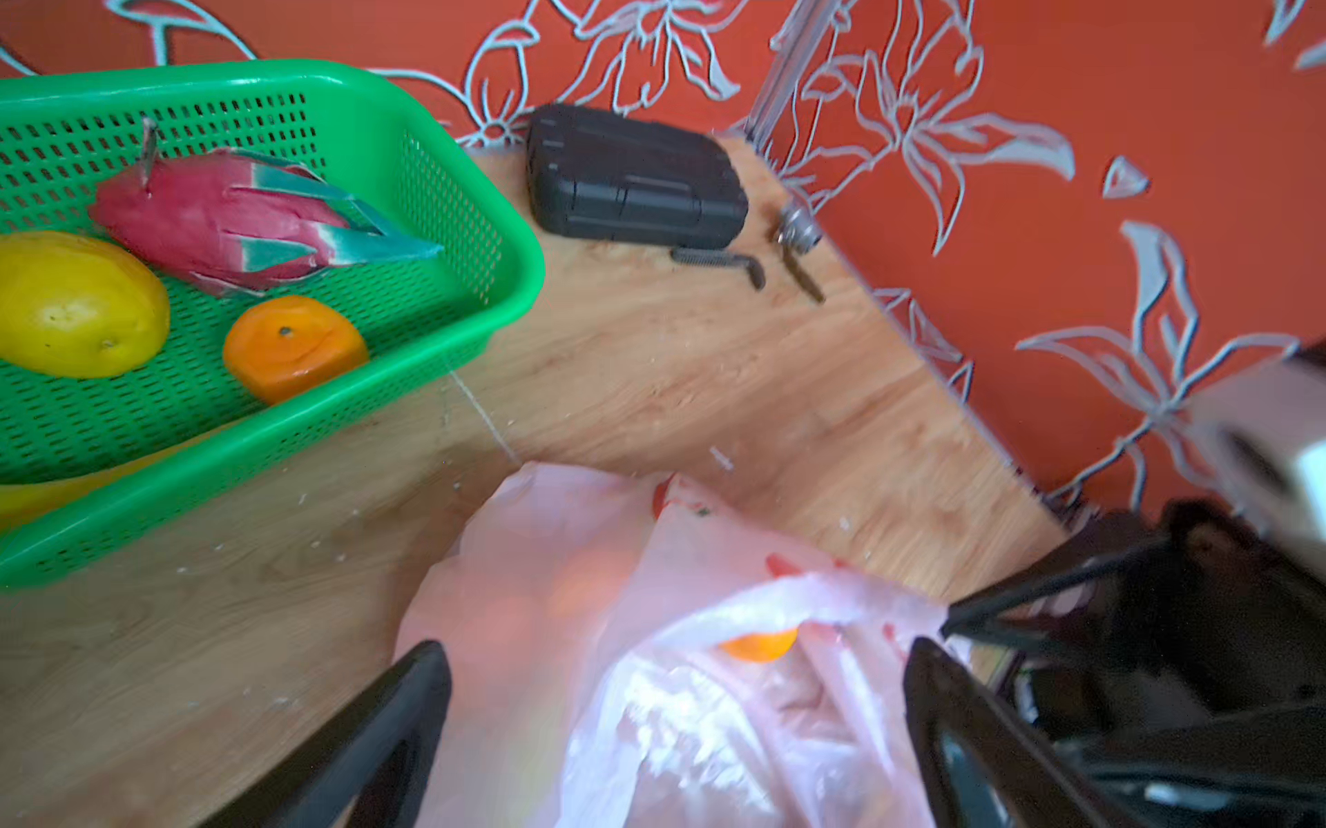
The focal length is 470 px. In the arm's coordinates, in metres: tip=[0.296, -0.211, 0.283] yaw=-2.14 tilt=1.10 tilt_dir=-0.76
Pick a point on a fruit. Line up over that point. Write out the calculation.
Fruit: at (292, 343)
Spot straight below the gripper: (580, 698)
Error right in the image ≈ -0.186 m
Error up in the image ≈ 0.189 m
Image right, in the arm's axes = (cos(yaw), sin(yaw)) = (cos(-2.14), sin(-2.14)) = (-0.539, -0.842)
Image up, in the arm's axes = (-sin(yaw), cos(yaw)) = (0.842, -0.539)
Move = error right × image right + error up × image up = -0.186 × (-0.539, -0.842) + 0.189 × (0.842, -0.539) = (0.259, 0.055) m
Target = tip + move = (0.296, -0.211) + (0.259, 0.055) = (0.555, -0.156) m
Length of the move = √(0.259² + 0.055²) = 0.265 m
Lined up already (within 0.02 m)? 0.265 ≥ 0.02, so no
